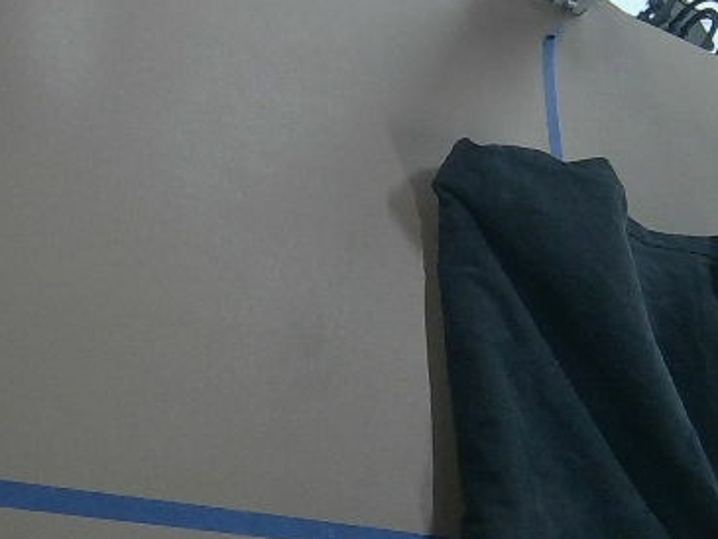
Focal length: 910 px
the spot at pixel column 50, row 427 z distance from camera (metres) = 0.362
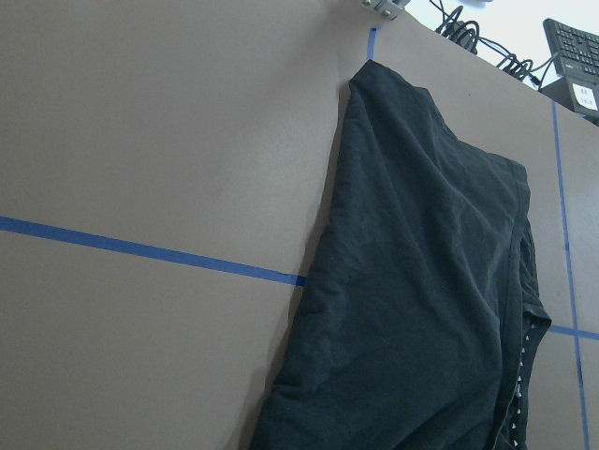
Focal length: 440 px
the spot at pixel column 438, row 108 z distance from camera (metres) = 0.557
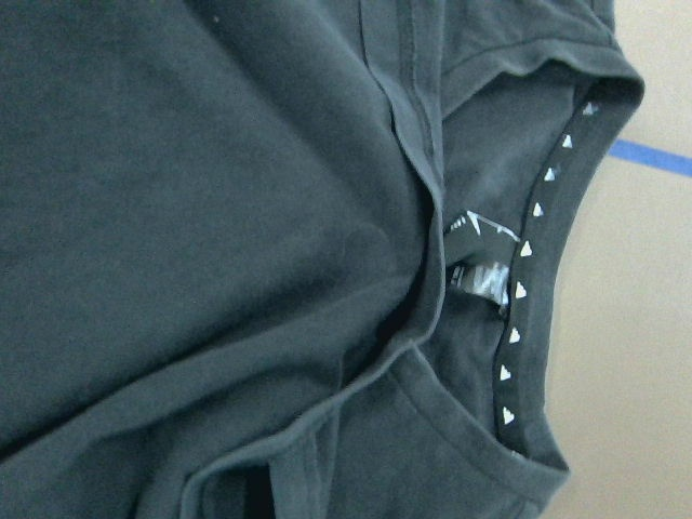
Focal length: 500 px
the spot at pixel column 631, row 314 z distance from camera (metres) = 0.249
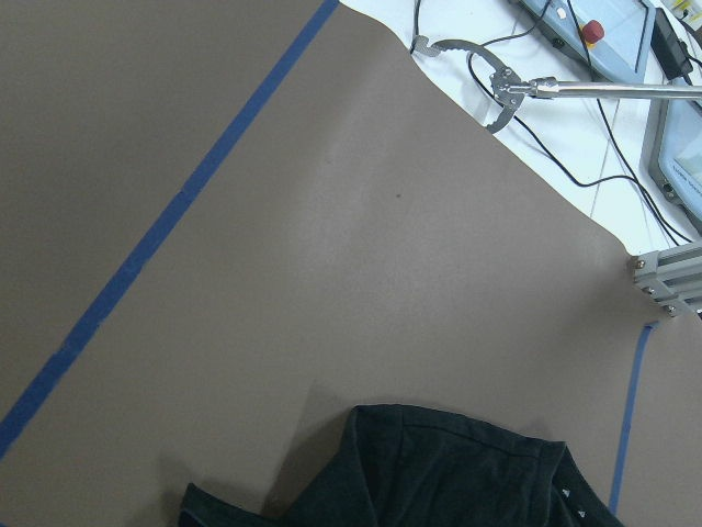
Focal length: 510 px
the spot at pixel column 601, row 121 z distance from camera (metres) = 0.737
